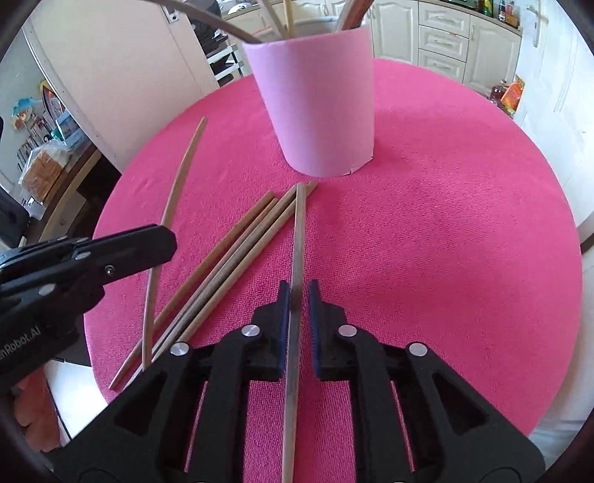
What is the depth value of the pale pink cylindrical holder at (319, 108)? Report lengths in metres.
0.125
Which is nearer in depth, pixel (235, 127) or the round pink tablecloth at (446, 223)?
round pink tablecloth at (446, 223)
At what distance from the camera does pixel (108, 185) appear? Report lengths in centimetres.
39.4
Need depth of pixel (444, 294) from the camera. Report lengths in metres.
0.116
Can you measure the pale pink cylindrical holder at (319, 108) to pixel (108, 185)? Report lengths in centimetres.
52.9
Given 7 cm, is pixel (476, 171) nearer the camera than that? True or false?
false
